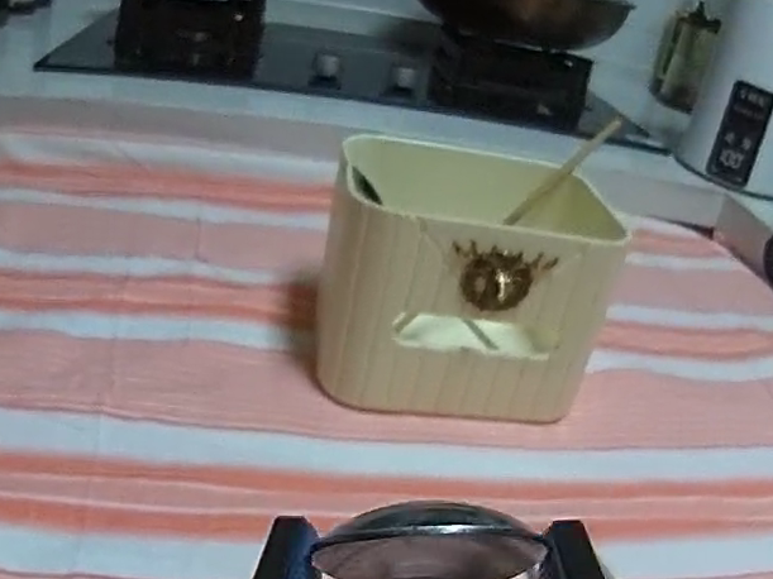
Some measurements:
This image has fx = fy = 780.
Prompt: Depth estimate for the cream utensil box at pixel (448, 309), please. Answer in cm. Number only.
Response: 42.0

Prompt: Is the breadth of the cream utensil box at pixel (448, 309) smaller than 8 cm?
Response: No

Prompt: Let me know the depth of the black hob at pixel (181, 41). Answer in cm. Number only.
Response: 87.7

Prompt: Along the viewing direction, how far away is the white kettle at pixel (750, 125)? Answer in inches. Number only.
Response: 31.7

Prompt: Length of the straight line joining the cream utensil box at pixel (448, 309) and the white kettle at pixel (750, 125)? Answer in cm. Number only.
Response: 57.0

